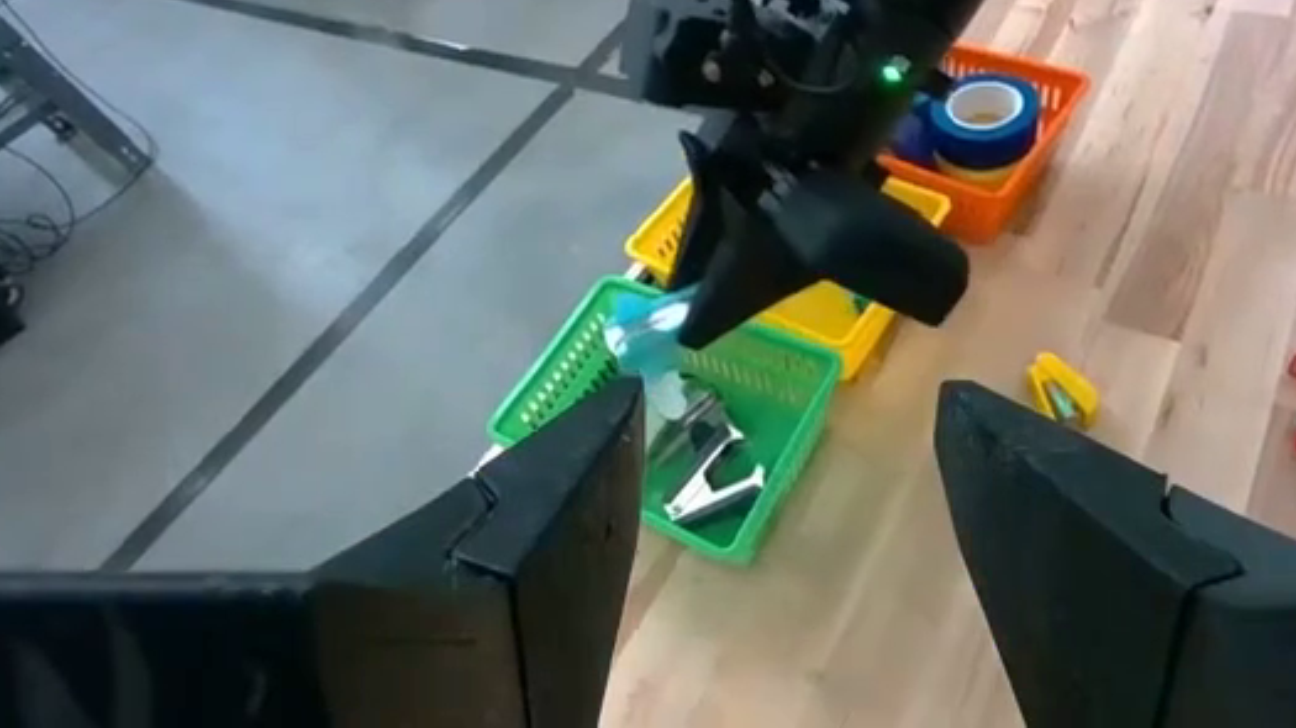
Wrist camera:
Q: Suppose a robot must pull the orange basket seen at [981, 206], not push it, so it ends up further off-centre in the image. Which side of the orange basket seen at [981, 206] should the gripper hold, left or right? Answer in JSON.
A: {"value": "right"}
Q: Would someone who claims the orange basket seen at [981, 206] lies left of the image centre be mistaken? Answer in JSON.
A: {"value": "yes"}
